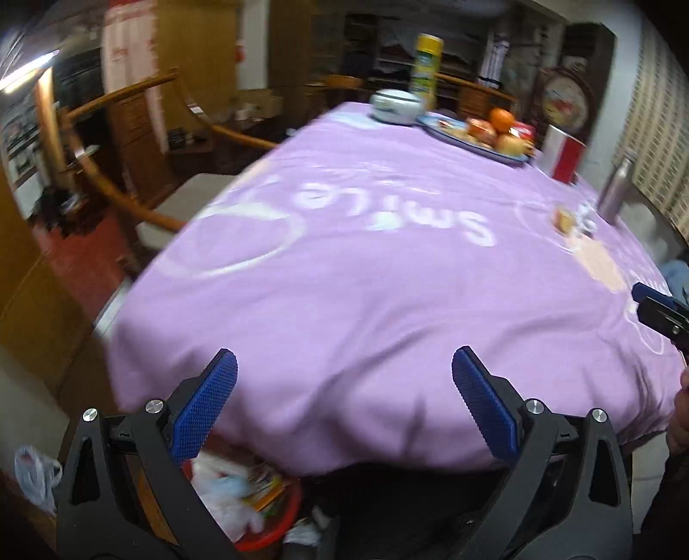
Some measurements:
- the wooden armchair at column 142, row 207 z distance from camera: 48.3 cm.
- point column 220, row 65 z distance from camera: 153.3 cm.
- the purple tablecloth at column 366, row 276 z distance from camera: 21.6 cm.
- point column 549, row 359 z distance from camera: 16.2 cm.
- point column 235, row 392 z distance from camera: 14.0 cm.
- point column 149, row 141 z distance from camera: 65.3 cm.
